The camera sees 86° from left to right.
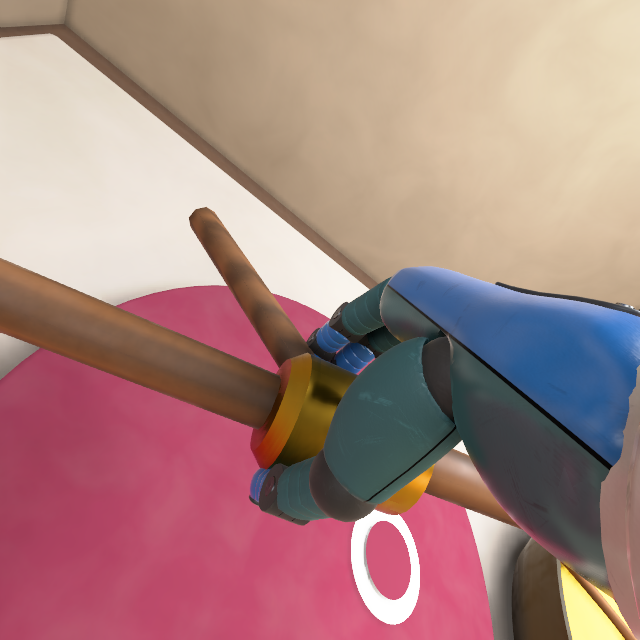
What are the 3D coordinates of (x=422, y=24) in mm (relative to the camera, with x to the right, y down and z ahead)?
(431, -1243, 1449)

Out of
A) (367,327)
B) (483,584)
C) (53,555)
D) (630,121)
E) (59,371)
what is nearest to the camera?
(367,327)

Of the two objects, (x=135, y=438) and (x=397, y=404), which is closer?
(x=397, y=404)

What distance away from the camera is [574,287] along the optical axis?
2.13m

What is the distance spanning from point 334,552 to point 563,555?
34.9 centimetres

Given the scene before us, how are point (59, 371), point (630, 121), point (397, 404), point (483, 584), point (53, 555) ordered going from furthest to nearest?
point (630, 121) → point (483, 584) → point (59, 371) → point (53, 555) → point (397, 404)

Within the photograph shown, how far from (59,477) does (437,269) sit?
11.17 inches

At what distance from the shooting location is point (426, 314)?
97 mm

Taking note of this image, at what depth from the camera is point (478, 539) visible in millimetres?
563

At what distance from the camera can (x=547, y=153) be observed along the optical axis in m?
1.68

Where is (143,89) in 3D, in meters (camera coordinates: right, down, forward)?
(-0.925, -1.207, 1.804)

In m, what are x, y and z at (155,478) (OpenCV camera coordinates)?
(-0.133, 0.128, 0.278)

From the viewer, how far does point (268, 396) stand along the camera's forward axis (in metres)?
0.15

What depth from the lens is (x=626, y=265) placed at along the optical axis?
6.509 ft

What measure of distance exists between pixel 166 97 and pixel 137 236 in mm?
1823

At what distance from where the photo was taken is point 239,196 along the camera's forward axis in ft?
2.07

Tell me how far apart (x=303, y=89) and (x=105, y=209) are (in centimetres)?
159.9

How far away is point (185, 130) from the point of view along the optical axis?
6.084 ft

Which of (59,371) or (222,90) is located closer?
(59,371)

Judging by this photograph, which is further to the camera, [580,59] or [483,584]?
[580,59]

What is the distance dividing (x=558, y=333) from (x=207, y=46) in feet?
6.94

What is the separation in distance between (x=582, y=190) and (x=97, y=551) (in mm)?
2292

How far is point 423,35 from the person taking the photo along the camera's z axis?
1472 millimetres
